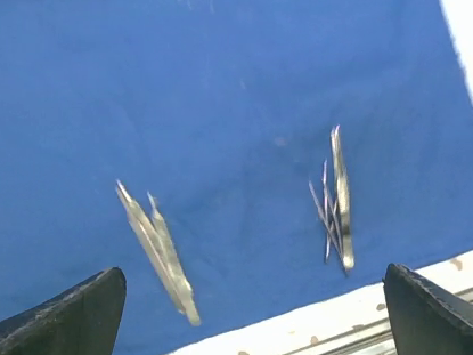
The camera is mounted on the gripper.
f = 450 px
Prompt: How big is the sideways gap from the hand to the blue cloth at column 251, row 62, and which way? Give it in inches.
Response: 0.7 in left

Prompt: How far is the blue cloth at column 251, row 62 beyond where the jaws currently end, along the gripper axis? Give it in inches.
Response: 12.5 in

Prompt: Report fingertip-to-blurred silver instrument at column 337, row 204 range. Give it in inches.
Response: 12.1 in

